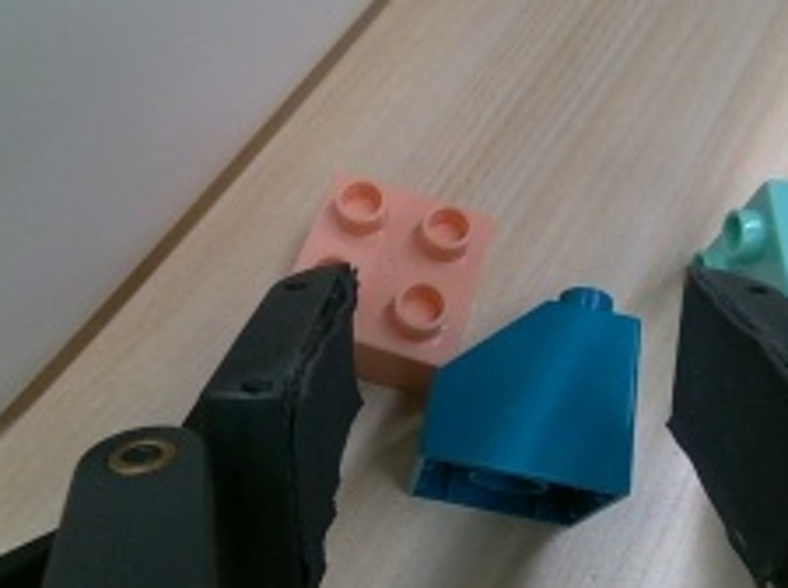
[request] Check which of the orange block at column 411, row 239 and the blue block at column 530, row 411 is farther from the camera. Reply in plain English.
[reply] For the orange block at column 411, row 239 versus the blue block at column 530, row 411, the deeper object is the orange block.
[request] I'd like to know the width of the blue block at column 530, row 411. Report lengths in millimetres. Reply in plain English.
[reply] The blue block at column 530, row 411 is approximately 29 mm in width.
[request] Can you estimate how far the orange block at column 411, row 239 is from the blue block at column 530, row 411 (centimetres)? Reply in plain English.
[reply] The distance separating the blue block at column 530, row 411 and the orange block at column 411, row 239 is roughly 4.1 cm.
